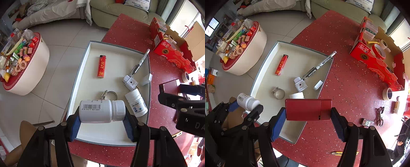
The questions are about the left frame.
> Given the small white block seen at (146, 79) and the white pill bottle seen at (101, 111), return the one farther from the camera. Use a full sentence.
In terms of distance to the camera, between the small white block seen at (146, 79) and the white pill bottle seen at (101, 111) the larger belongs to the small white block.
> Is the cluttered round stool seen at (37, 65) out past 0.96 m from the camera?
no
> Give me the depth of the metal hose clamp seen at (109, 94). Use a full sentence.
Measured from the camera, the metal hose clamp seen at (109, 94) is 0.23 m away.
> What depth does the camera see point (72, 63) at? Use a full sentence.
The camera sees point (72, 63) at a depth of 0.88 m.
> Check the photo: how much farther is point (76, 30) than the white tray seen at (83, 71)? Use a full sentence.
Taking the white tray seen at (83, 71) as the reference, point (76, 30) is farther away by 0.82 m.
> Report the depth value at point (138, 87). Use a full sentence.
Seen from the camera, point (138, 87) lies at a depth of 0.23 m.
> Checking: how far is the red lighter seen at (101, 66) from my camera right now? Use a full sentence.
The red lighter seen at (101, 66) is at a depth of 0.24 m.
